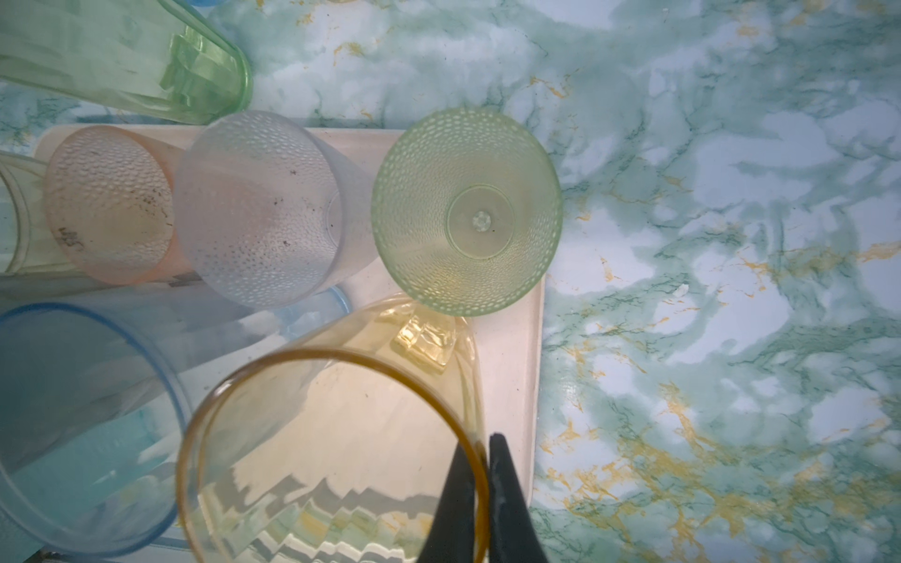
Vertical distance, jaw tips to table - 139 mm
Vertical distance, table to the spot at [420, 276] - 100 mm
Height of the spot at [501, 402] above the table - 0 mm
